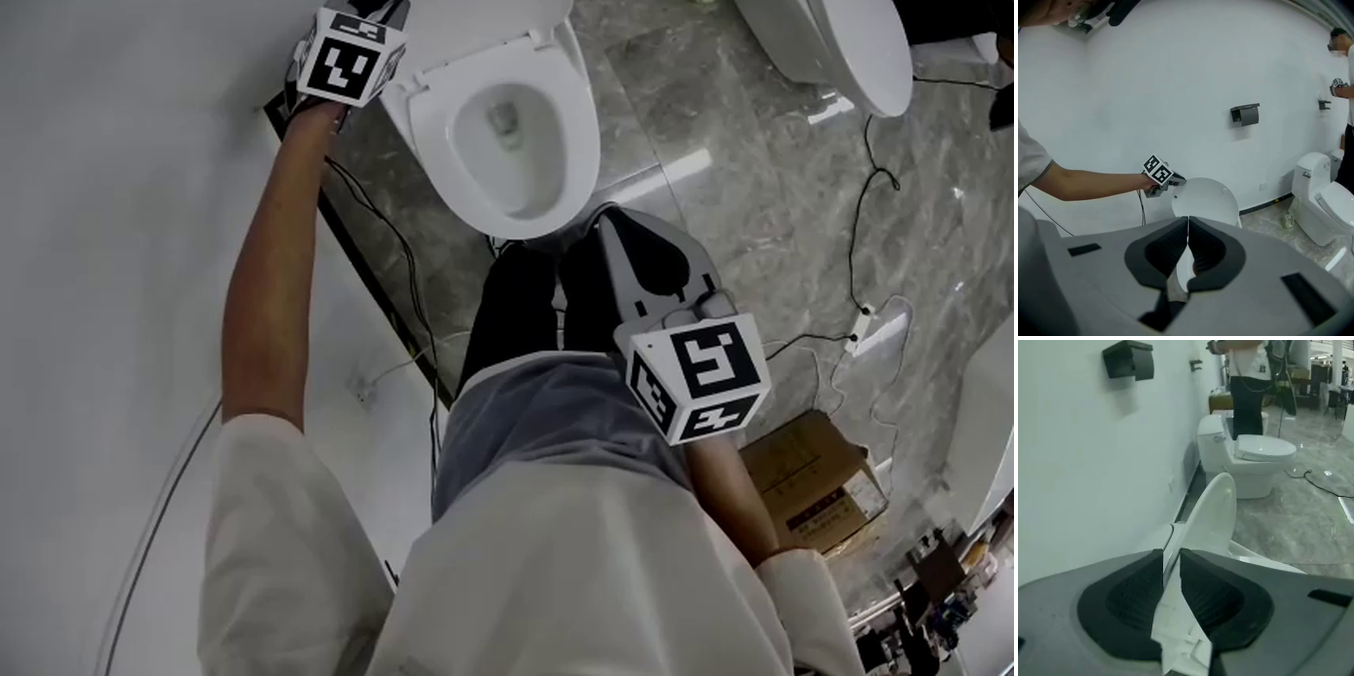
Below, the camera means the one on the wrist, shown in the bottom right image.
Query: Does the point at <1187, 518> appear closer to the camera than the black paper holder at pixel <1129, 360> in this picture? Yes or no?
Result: No.
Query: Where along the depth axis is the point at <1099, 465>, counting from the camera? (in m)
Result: 0.384 m.
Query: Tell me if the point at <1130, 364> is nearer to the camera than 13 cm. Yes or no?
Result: No.
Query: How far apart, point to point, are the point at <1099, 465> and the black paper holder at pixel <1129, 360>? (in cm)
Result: 34.6 cm.
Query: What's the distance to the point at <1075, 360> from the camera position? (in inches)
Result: 7.6 in.
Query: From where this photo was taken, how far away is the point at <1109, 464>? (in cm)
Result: 42.3 cm.
